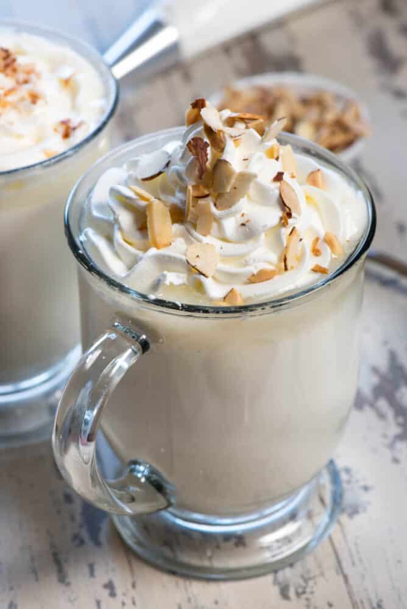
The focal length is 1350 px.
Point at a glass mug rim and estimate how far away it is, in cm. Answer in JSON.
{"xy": [221, 309], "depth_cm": 35.3}
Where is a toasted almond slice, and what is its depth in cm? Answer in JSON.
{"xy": [158, 224], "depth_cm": 37.2}
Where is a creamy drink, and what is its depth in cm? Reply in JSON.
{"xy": [215, 341], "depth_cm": 36.3}
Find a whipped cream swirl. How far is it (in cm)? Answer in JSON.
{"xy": [233, 227], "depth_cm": 37.5}
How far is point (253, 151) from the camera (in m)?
0.389
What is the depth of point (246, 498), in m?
0.408
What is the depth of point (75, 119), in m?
0.445
